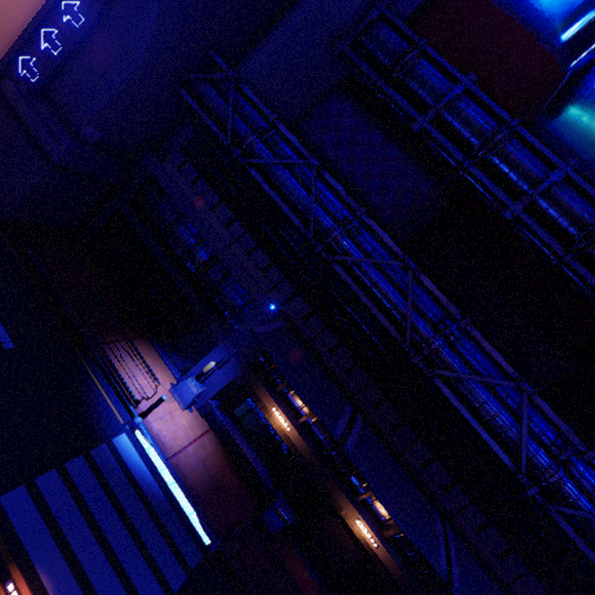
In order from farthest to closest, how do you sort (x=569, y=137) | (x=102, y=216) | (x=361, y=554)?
1. (x=569, y=137)
2. (x=102, y=216)
3. (x=361, y=554)

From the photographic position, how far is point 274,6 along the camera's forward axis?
17.7 m

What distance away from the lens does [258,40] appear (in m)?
18.8

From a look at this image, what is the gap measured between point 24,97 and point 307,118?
40.8 feet

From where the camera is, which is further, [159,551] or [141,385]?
[141,385]

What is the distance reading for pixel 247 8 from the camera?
55.1 feet

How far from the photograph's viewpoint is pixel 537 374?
87.2 ft

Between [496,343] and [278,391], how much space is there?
14.3 meters

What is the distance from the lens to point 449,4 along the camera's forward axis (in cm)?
2028

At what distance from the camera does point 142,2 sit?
14.1 m

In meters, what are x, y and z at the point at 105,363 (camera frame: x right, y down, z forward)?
(-7.21, 2.45, 15.87)

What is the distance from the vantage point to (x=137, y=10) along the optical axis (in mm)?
14408

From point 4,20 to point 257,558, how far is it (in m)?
24.5

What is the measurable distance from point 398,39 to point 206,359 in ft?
52.7

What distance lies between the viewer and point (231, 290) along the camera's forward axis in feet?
61.8

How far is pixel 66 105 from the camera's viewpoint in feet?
51.9

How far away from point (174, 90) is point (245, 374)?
12312mm

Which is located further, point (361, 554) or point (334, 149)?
point (334, 149)

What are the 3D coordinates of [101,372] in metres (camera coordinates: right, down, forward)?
(-7.28, 2.72, 15.67)

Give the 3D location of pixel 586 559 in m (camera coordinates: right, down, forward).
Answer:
(9.77, 8.97, 17.44)

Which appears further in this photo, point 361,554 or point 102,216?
point 102,216

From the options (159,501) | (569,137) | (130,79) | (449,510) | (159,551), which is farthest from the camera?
(569,137)

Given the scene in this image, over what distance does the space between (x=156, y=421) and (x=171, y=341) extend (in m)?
4.57
